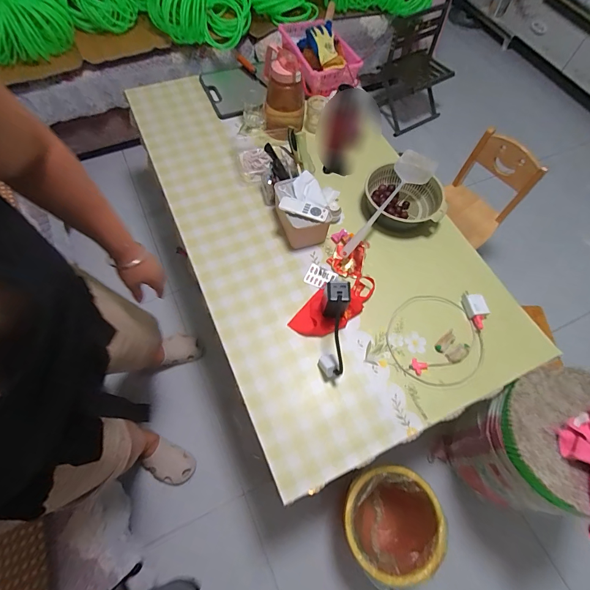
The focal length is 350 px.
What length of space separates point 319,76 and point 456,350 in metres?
1.000

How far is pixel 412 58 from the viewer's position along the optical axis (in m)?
1.720

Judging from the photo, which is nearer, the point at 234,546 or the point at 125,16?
the point at 234,546

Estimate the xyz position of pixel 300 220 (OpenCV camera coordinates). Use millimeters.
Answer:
(15, -192, 896)

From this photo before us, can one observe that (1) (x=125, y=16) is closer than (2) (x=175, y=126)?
No

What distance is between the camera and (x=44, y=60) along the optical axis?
53.47 inches

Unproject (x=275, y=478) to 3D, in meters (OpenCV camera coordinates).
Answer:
(-0.041, 0.379, 0.723)

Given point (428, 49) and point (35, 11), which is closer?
point (35, 11)

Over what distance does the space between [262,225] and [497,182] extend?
126.6cm

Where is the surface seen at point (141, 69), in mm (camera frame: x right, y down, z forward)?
(-633, -928, 1438)

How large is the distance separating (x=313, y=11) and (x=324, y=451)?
5.561 ft

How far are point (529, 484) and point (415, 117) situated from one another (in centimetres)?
178.7

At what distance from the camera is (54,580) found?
2.229ft

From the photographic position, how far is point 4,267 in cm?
26.7

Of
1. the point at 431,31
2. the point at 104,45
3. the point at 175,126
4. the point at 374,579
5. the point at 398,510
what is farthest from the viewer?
the point at 431,31

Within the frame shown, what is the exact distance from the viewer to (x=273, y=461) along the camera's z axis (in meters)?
0.734

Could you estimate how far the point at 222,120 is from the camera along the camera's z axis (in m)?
1.181

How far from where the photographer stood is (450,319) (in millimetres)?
895

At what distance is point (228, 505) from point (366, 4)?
2.078m

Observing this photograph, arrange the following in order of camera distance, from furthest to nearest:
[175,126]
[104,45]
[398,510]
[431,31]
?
[431,31], [104,45], [175,126], [398,510]

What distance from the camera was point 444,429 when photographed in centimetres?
122.2

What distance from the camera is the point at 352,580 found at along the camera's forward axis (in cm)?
109.2

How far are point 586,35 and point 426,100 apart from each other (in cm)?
102.4
